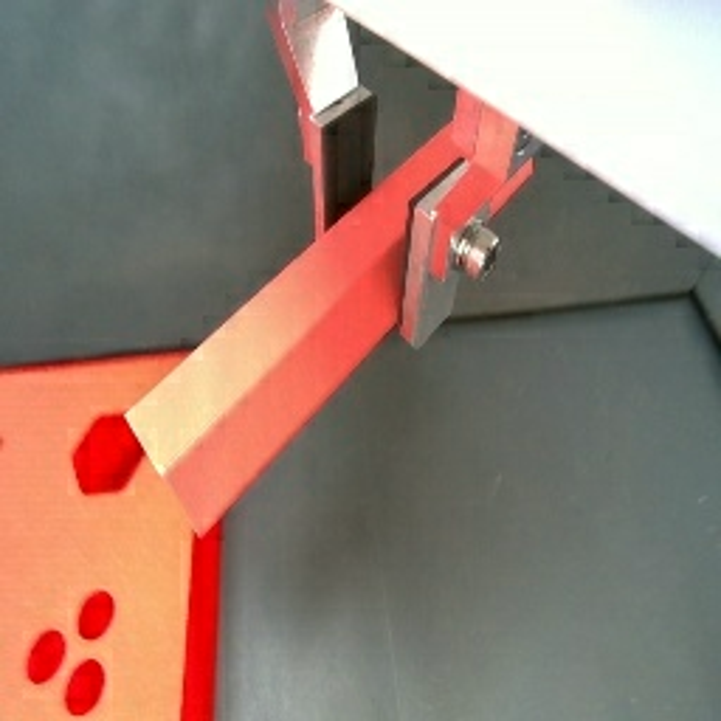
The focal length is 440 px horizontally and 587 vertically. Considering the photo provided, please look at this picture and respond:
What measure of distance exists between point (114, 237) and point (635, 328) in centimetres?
35.5

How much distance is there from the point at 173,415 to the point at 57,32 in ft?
0.799

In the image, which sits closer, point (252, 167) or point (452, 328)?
point (252, 167)

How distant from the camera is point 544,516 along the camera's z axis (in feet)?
0.828

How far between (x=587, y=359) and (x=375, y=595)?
18.7 cm

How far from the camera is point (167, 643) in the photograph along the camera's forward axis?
0.178 metres

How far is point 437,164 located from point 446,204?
1.82 inches

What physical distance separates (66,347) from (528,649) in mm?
309

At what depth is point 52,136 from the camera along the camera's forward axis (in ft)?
0.859

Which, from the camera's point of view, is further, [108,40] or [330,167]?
[108,40]

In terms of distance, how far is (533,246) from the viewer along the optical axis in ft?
0.978

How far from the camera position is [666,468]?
265 millimetres

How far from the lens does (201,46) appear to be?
0.259 meters

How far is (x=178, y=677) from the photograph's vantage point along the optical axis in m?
0.173

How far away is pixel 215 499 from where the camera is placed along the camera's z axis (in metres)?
0.118

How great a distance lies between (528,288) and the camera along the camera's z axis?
304 millimetres

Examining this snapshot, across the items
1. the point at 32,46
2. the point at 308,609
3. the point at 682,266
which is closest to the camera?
the point at 308,609

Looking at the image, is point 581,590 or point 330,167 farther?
point 581,590

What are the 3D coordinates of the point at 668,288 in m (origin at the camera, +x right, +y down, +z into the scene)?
(0.228, -0.040, 0.314)

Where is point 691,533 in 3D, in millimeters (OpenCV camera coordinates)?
(193, 73, 249)

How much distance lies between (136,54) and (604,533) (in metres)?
0.342

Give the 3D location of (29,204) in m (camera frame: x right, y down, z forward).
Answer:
(-0.198, -0.074, 0.268)

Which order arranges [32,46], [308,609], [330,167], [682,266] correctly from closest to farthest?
[330,167]
[308,609]
[32,46]
[682,266]
